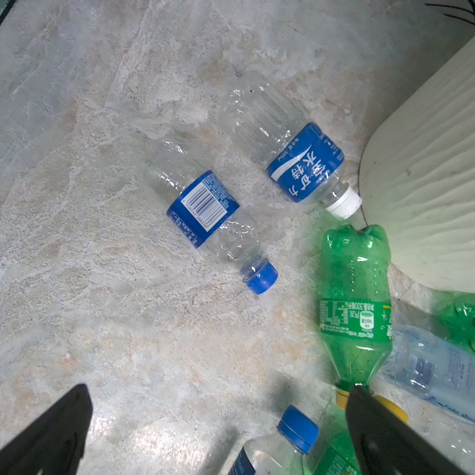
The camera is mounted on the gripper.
Prompt: Is the blue-capped bottle at (217, 223) to the right of the green bottle at (354, 291) or to the left of it, in the image?
Response: Left.

Prompt: Without moving the gripper, would the blue label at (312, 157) need to be moved left to get in line with it? Write 1 for yes and 0 for no.
Response: 1

Prompt: Against the green bottle at (354, 291), is the blue label down or up in the picture?
Response: Up.

